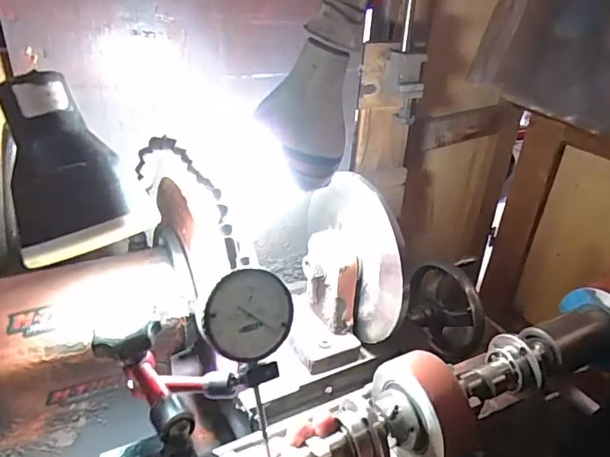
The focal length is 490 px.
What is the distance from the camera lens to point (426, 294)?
651 mm

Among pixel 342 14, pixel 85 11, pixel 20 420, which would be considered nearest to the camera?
pixel 342 14

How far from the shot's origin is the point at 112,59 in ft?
1.916

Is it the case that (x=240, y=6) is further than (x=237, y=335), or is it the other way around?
(x=240, y=6)

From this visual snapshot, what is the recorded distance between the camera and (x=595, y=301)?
45.3 centimetres

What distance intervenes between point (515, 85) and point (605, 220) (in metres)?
0.473

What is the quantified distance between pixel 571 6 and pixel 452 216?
0.609 metres

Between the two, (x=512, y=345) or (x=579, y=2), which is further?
(x=579, y=2)

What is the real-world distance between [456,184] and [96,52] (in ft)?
3.326

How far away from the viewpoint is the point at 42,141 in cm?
30.2

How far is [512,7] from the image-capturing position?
1019 mm

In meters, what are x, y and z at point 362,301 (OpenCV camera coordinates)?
(0.061, 0.078, 0.519)

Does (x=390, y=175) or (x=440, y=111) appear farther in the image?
(x=440, y=111)

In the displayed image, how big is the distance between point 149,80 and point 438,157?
798mm

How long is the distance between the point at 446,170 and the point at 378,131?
497 mm

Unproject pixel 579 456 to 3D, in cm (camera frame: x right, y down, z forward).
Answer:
(39.5, 33.0, 69.0)

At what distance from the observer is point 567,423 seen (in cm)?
73.0

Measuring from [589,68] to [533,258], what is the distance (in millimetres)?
605

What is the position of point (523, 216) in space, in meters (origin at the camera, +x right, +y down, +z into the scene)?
(0.667, -0.035, 1.466)

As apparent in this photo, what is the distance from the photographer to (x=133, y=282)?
403 millimetres

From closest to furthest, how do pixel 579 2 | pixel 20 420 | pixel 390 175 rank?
pixel 20 420 < pixel 390 175 < pixel 579 2

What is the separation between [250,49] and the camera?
657 mm

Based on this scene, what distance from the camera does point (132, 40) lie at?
0.585 m
